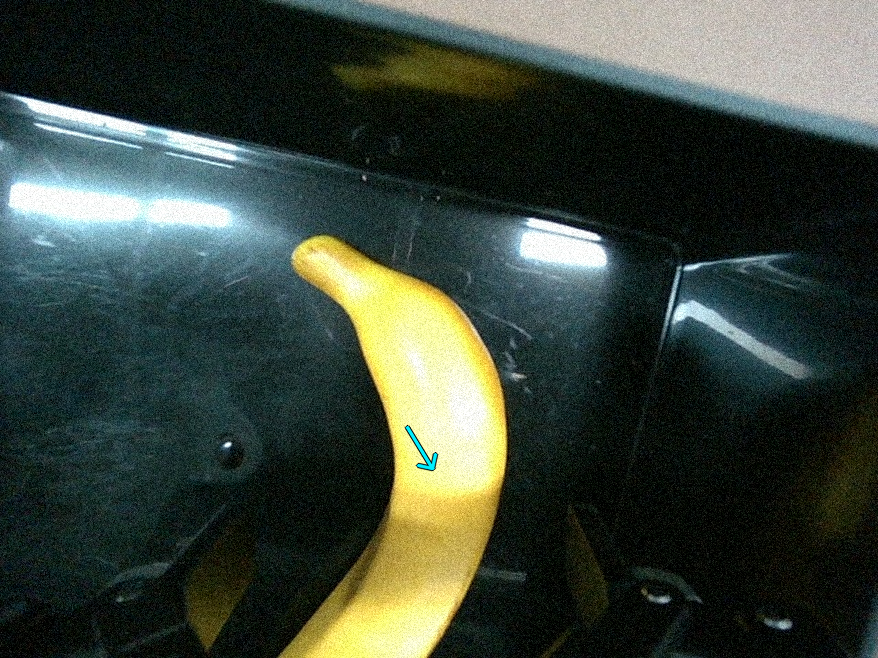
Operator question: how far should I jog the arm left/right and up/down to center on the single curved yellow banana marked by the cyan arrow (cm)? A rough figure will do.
1 cm right and 2 cm up

